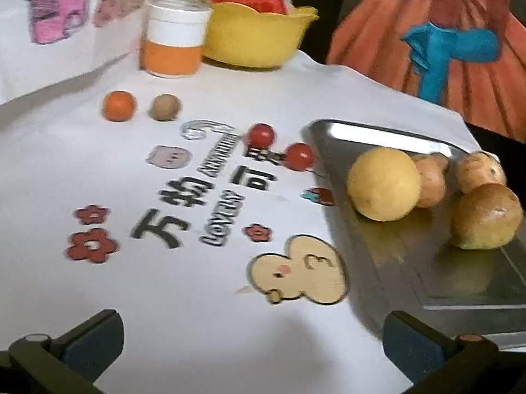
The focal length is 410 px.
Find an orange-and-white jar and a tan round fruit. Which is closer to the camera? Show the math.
Orange-and-white jar: at (177, 15), depth ≈ 44.1 cm
Tan round fruit: at (384, 185), depth ≈ 27.7 cm
Comparison: 27.7 < 44.1
Closer to the camera: tan round fruit
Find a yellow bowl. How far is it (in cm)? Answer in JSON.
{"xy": [244, 36], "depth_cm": 52.1}
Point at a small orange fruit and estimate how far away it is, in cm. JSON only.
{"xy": [119, 106], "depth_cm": 35.7}
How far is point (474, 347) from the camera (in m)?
0.089
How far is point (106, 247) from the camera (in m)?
0.226
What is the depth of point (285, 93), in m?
0.523
